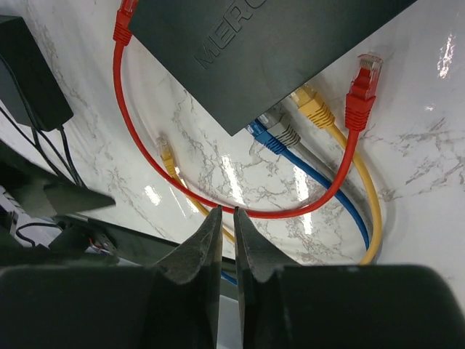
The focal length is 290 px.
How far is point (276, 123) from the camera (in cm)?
19.3
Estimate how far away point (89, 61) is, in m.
0.257
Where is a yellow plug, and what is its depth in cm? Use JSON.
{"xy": [309, 101], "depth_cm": 17.1}
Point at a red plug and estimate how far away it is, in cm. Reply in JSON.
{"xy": [360, 97], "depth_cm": 15.6}
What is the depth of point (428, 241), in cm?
22.1
